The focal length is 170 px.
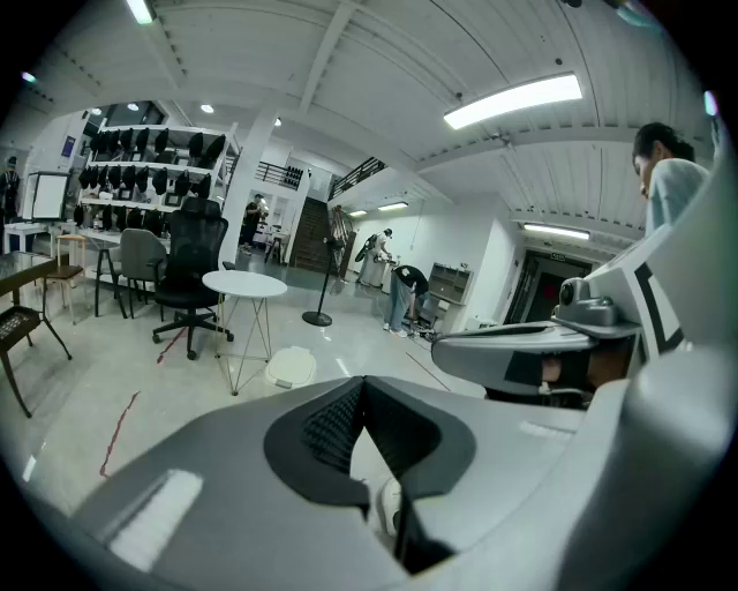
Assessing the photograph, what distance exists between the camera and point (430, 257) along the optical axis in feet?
12.03

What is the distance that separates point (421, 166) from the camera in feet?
8.17

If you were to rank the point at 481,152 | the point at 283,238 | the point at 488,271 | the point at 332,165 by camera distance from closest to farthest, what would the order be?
the point at 481,152 < the point at 488,271 < the point at 283,238 < the point at 332,165

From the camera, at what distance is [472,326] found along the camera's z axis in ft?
9.57

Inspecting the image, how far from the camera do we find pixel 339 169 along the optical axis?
6.95 metres

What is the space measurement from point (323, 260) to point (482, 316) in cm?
414.2

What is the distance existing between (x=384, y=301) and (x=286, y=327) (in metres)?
1.90

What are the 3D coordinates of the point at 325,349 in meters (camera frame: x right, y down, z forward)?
(-0.401, 0.575, 1.667)

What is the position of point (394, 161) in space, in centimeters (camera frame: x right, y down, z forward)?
(47.5, -213.8, 242.0)

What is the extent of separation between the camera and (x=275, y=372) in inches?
25.86

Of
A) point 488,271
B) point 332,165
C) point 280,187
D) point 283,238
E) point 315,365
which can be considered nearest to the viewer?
point 315,365

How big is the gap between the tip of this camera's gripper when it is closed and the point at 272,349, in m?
1.59

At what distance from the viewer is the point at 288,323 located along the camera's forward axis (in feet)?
6.31

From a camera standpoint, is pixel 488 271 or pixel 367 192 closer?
pixel 488 271

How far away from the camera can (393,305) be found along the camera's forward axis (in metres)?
2.50

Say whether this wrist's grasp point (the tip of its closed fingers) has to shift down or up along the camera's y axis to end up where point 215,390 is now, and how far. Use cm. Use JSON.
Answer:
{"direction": "down", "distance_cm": 54.6}

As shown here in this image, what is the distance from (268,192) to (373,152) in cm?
548.5

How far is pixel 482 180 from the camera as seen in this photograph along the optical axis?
2335 mm

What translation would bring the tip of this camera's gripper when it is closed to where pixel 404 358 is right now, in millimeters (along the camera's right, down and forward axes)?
(444, 733, 1836)

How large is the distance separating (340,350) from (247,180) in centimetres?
227.7

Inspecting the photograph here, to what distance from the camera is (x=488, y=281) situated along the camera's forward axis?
9.679ft

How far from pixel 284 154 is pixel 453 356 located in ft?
29.89

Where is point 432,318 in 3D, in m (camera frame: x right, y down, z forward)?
(1.285, 0.500, 3.174)

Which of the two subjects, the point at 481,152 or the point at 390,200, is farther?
the point at 390,200

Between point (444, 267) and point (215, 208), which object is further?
point (444, 267)

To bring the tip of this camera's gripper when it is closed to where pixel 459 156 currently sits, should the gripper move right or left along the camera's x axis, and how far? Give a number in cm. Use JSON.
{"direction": "right", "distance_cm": 125.3}

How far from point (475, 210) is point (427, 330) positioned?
2.49m
